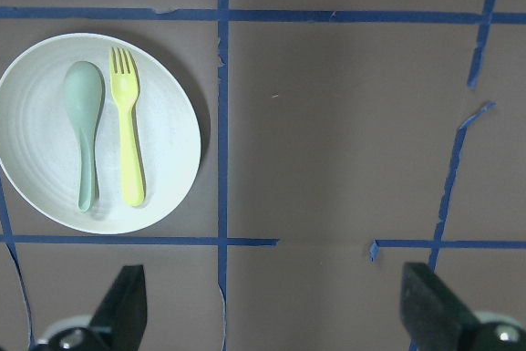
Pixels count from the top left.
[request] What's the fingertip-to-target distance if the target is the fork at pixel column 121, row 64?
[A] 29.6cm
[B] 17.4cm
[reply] A
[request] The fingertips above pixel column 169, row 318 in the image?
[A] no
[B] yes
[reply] B
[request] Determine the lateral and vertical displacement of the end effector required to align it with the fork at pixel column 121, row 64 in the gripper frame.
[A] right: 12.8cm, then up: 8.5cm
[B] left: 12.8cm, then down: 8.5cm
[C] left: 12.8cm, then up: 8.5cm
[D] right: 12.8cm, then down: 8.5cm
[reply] C
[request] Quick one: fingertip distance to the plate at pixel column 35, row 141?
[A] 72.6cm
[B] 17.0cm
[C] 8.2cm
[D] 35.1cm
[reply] D
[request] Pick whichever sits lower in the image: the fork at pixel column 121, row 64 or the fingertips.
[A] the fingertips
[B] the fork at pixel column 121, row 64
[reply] A
